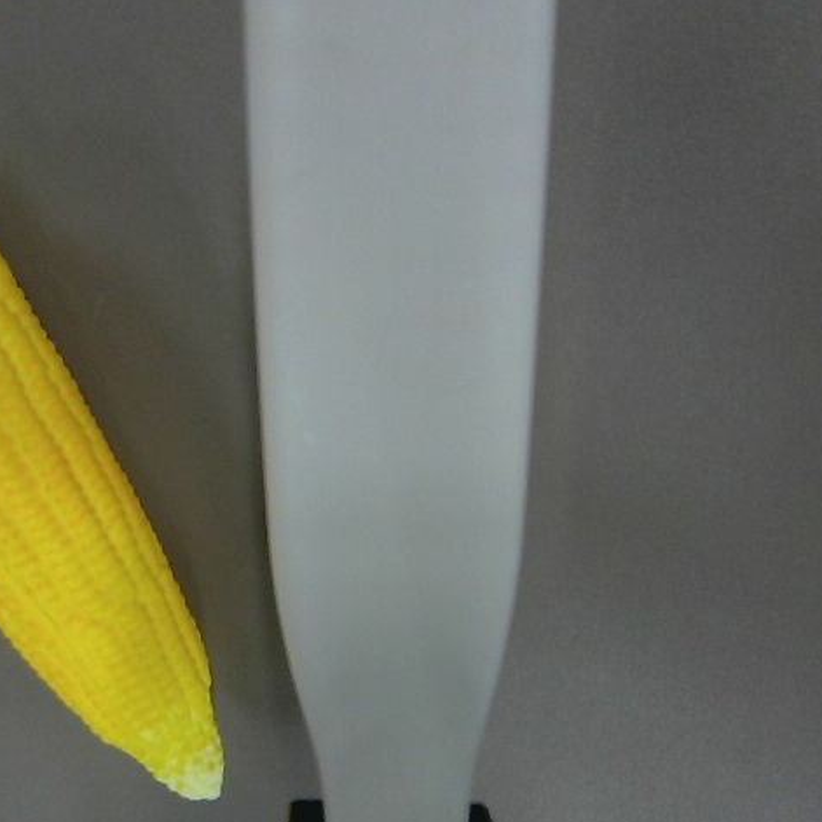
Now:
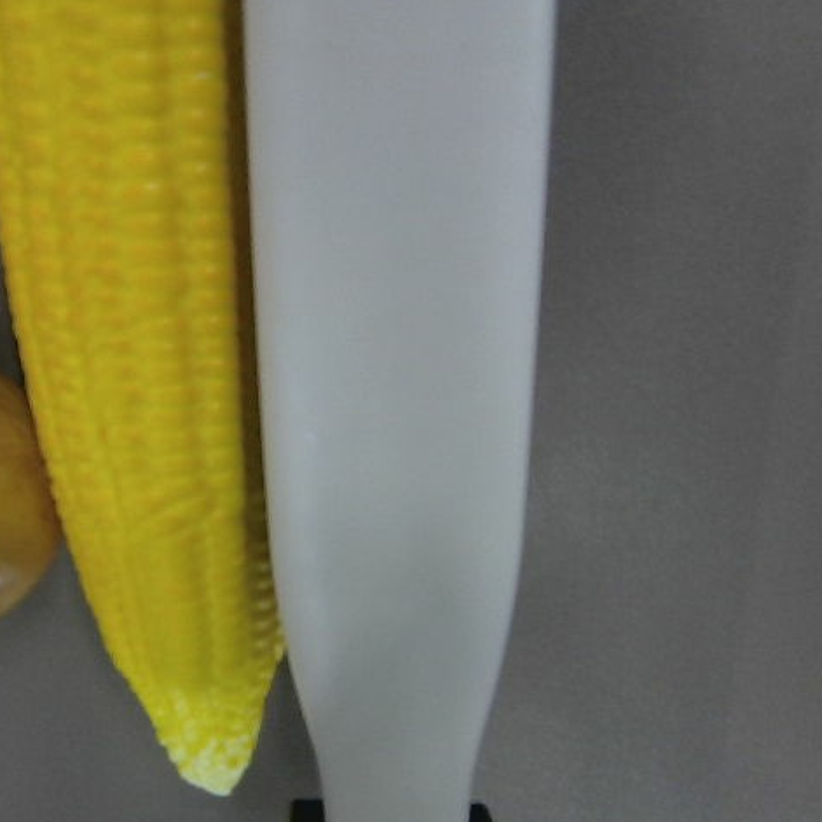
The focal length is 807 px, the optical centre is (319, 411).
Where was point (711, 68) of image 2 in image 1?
hidden
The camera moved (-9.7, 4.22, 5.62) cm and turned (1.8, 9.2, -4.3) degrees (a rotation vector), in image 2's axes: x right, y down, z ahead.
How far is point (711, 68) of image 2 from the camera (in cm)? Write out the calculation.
In image 1: hidden, so can't triangulate
Depth: about 14.9 cm
